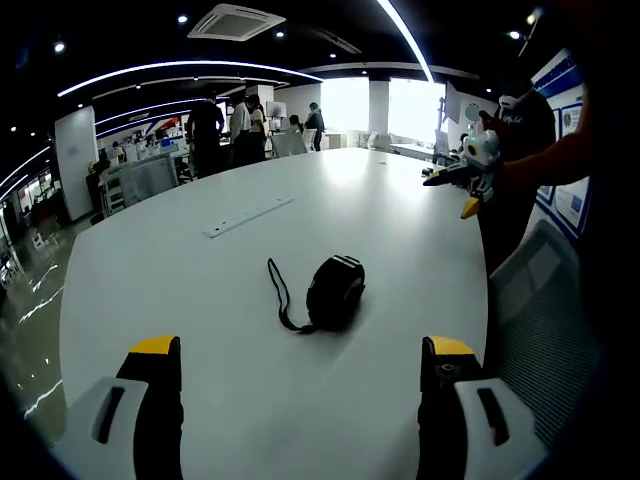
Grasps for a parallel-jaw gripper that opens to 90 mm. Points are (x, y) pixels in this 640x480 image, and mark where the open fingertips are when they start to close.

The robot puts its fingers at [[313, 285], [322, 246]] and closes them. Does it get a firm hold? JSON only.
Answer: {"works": false, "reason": "finger_hits_object"}

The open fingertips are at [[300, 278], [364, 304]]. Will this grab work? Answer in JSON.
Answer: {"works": true}

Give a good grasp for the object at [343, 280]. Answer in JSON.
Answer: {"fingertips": [[309, 277], [365, 293]]}

